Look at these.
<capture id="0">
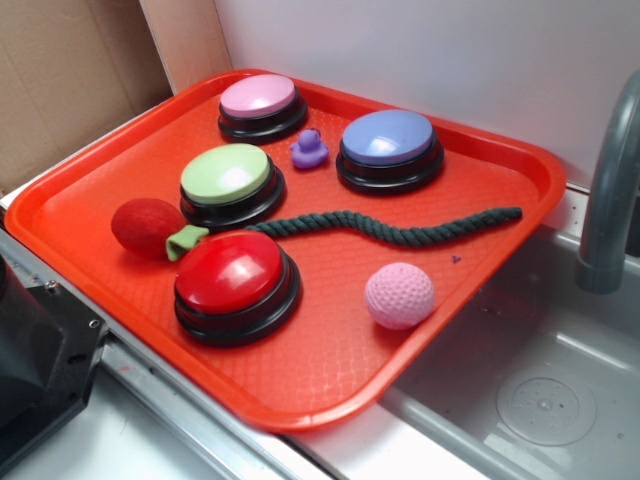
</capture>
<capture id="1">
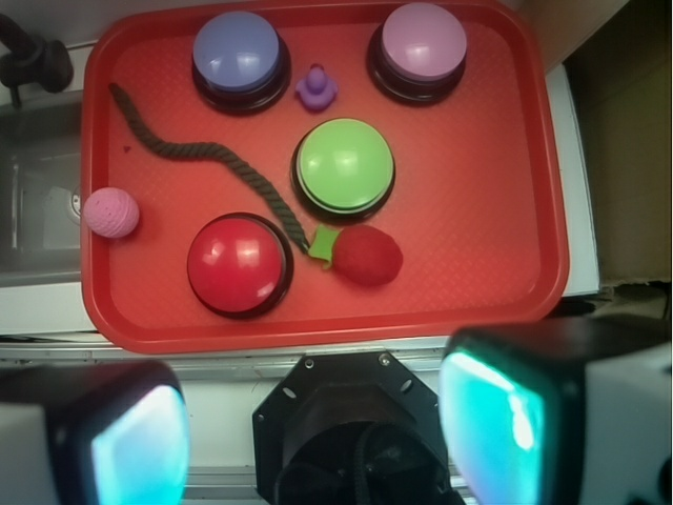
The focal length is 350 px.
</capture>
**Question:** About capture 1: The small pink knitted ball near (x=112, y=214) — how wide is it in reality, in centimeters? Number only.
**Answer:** 4.2

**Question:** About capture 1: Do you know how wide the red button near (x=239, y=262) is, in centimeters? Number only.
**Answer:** 7.9

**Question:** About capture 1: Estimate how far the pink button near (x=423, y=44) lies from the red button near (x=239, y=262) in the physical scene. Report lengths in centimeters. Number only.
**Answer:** 22.9

